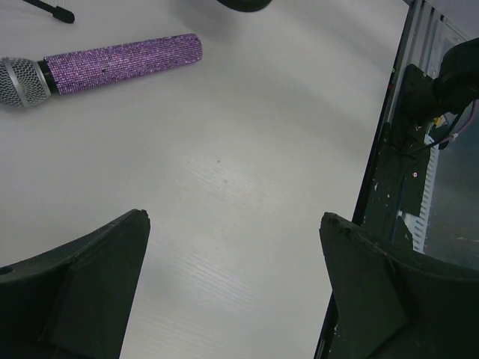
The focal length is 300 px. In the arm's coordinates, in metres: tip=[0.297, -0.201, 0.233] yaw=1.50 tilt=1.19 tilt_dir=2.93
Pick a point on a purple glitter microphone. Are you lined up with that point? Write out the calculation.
Purple glitter microphone: pixel (28, 81)
Spot straight below the gripper: (175, 245)
Gap right in the image ~ -0.161 m
Gap up in the image ~ 0.153 m
Image right, in the arm's axes = (cos(yaw), sin(yaw)) = (cos(1.50), sin(1.50)) = (0.071, 0.997)
Image up, in the arm's axes = (-sin(yaw), cos(yaw)) = (-0.997, 0.071)
Move = gap right * image right + gap up * image up = -0.161 * (0.071, 0.997) + 0.153 * (-0.997, 0.071) = (-0.164, -0.150) m
New position = tip + move = (0.297, -0.201) + (-0.164, -0.150) = (0.133, -0.351) m
Length of the move = sqrt((-0.164)**2 + (-0.150)**2) = 0.222 m
Lined up (within 0.02 m)? 0.222 >= 0.02, so no
